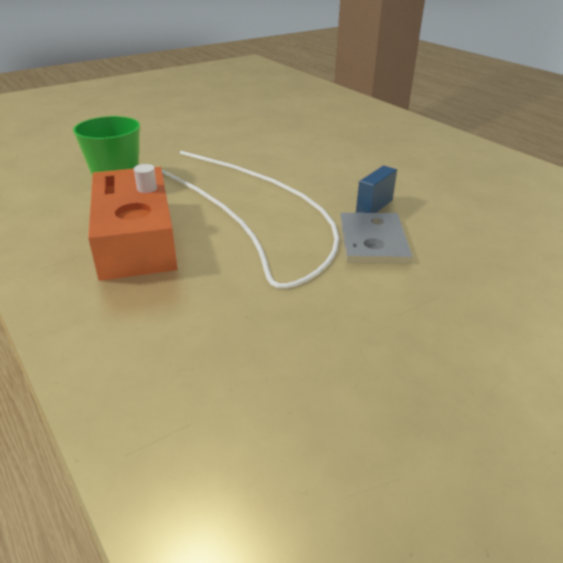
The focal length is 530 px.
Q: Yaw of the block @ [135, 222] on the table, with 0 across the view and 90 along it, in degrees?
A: 75
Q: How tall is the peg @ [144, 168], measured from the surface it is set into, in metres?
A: 0.025
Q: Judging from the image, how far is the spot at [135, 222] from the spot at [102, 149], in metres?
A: 0.184
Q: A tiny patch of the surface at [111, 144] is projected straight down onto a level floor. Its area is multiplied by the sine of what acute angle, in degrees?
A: 10
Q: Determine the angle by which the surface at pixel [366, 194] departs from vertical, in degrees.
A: 0
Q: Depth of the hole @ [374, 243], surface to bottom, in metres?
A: 0.008
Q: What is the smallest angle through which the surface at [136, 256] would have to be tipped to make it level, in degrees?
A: 90
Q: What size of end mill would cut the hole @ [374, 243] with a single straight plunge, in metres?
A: 0.024
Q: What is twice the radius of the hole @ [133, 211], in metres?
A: 0.038
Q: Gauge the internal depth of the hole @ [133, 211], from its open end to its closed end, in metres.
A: 0.008
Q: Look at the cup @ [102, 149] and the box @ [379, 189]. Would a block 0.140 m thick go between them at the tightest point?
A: Yes
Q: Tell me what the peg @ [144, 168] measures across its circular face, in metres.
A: 0.022
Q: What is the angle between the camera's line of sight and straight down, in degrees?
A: 54
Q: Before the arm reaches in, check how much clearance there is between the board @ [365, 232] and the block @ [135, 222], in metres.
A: 0.181
